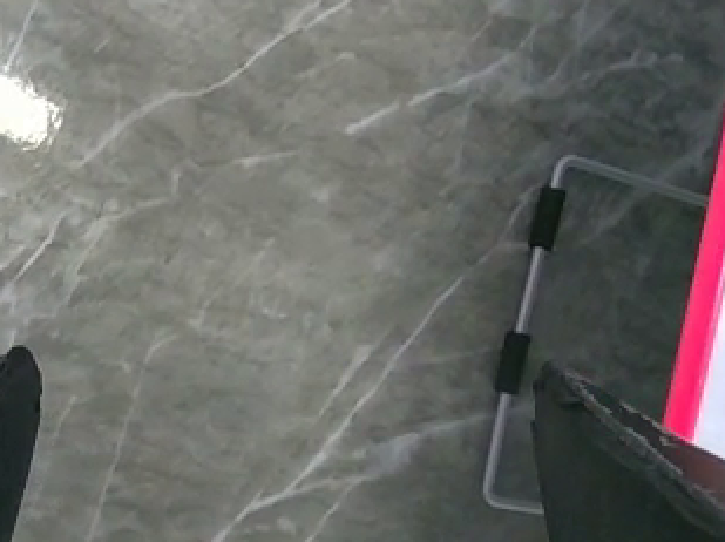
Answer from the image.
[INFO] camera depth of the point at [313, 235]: 35.5 centimetres
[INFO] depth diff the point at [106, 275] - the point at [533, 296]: -7.4 centimetres
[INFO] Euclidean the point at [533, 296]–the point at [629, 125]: 8.9 centimetres
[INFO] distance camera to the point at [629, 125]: 41.2 centimetres
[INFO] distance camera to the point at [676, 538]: 9.1 centimetres
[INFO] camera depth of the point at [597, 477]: 11.8 centimetres
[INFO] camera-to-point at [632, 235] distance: 41.8 centimetres
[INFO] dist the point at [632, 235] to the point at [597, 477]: 31.7 centimetres
